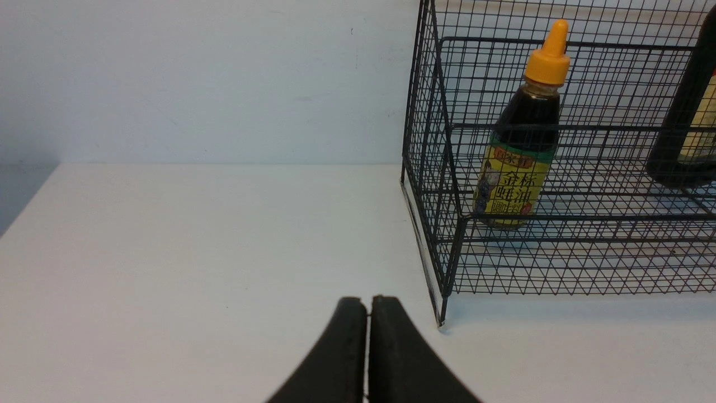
Looking at this photo, what's the depth of the spot at pixel (367, 296) (cm)? Leave out the unit.
Answer:
45.3
Is the spot at pixel (332, 102) or the spot at pixel (258, 333) the nearer one?
Answer:
spot at pixel (258, 333)
camera to the spot at pixel (226, 158) distance pls
I need it in cm. Leave out the unit.
Answer:
62.7
If you measured straight from the spot at pixel (367, 296) to the spot at pixel (689, 88) with a ruler, what would you get (cm)? Leave out the unit.
Answer:
36.4
